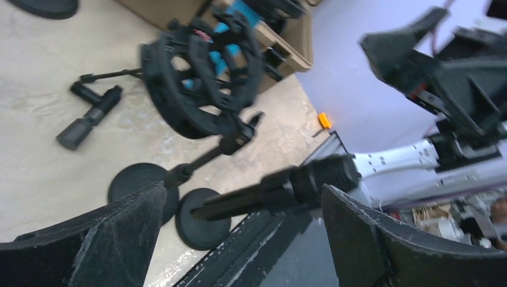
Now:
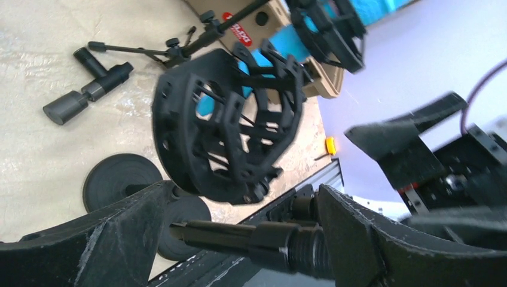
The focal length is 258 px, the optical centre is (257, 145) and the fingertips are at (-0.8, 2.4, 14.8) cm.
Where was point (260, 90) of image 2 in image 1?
[224, 51]
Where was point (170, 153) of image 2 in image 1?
[164, 105]
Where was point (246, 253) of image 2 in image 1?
[258, 204]
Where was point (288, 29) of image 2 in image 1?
[237, 2]
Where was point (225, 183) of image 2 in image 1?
[214, 118]
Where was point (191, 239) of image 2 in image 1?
[212, 214]
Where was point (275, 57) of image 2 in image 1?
[225, 16]
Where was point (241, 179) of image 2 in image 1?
[222, 106]
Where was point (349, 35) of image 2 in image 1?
out of view
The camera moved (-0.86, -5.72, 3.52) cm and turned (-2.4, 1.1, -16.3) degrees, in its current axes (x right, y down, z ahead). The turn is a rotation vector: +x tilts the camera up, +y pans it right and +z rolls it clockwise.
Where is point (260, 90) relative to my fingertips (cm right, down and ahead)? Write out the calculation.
In image 1: (224, 51)
Lens distortion: small
Without the rotation = (224, 51) rotated by (2.4, -1.1, 16.3) degrees = (248, 32)
Parallax in y = 32 - 90 = -58 px
Pixels from centre = 32 - 145 = -113 px
Depth = (focal length × move down - pixels from centre × move ahead) / parallax = (258 × (-5.72) - (-113) × 3.52) / (-58) = (-1475.76 - (-397.76)) / (-58) = -1078 / (-58) = 18.6 cm
Right of the camera = (x - centre x) × depth / focal length = (260 - 257) × 18.6 / 258 = 0.2 cm
Down from the camera = (y - centre y) × depth / focal length = (90 - 145) × 18.6 / 258 = -4.0 cm
Offset = (right, down, depth) - fingertips = (0.2, -4.0, 18.6) - (-0.8, 2.4, 14.8) = (1.0, -6.4, 3.8) cm
Between the fingers? no
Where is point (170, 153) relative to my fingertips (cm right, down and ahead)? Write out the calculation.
In image 1: (164, 105)
Lens distortion: small
Without the rotation = (164, 105) rotated by (2.4, -1.1, 16.3) degrees = (174, 68)
Parallax in y = 68 - 153 = -85 px
Pixels from centre = 68 - 145 = -77 px
Depth = (focal length × move down - pixels from centre × move ahead) / parallax = (258 × (-5.72) - (-77) × 3.52) / (-85) = (-1475.76 - (-271.04)) / (-85) = -1204.72 / (-85) = 14.2 cm
Right of the camera = (x - centre x) × depth / focal length = (170 - 257) × 14.2 / 258 = -4.8 cm
Down from the camera = (y - centre y) × depth / focal length = (153 - 145) × 14.2 / 258 = 0.4 cm
Offset = (right, down, depth) - fingertips = (-4.8, 0.4, 14.2) - (-0.8, 2.4, 14.8) = (-4.0, -2.0, -0.6) cm
Between the fingers? maybe
